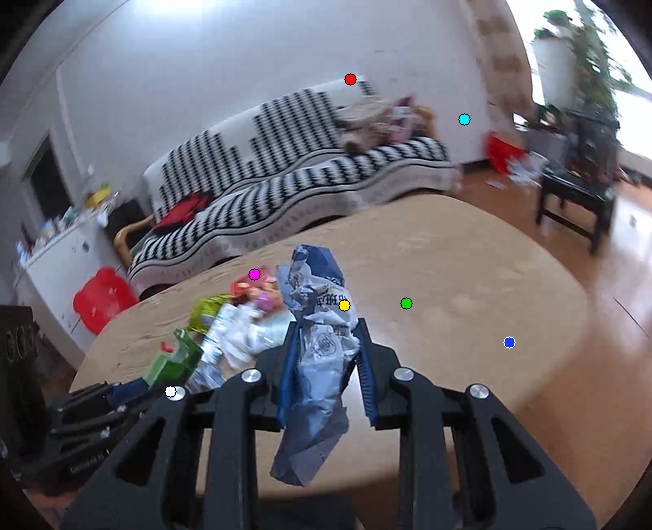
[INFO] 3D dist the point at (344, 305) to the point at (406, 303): 229 mm.
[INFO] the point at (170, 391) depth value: 64 mm.
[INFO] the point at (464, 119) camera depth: 1525 mm.
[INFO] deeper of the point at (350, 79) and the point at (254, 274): The point at (350, 79).
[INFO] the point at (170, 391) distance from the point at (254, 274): 410 mm.
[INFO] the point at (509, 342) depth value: 214 mm.
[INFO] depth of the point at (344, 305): 116 mm.
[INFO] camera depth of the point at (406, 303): 322 mm.
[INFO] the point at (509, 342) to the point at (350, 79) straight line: 1628 mm.
